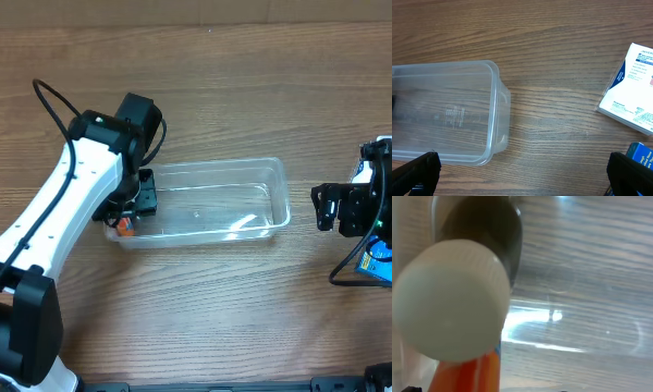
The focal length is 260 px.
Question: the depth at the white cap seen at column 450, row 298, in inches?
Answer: Around 2.2 inches.

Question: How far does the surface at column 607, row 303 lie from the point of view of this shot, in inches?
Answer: Around 7.4 inches.

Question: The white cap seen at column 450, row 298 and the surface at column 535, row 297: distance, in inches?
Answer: Around 5.2 inches.

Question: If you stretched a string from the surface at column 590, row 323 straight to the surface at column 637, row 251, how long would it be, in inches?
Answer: Around 2.2 inches.

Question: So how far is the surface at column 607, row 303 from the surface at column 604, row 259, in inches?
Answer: Around 1.2 inches.

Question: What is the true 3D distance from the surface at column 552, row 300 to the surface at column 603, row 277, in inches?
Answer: Around 1.5 inches.

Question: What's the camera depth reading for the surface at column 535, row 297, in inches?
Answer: Around 7.3 inches.

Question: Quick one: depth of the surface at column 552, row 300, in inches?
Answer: Around 7.3 inches.

